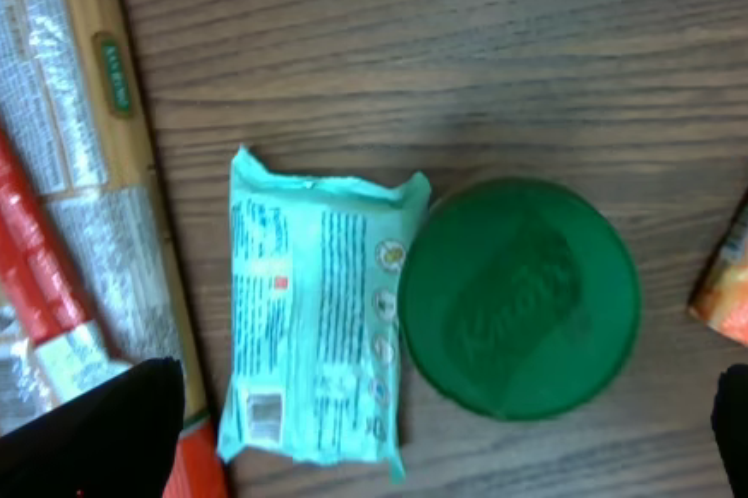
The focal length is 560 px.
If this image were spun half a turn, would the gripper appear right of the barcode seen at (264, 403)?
no
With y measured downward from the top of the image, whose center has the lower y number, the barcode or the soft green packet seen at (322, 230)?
the soft green packet
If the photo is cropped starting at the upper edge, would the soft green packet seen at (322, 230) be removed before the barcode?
yes
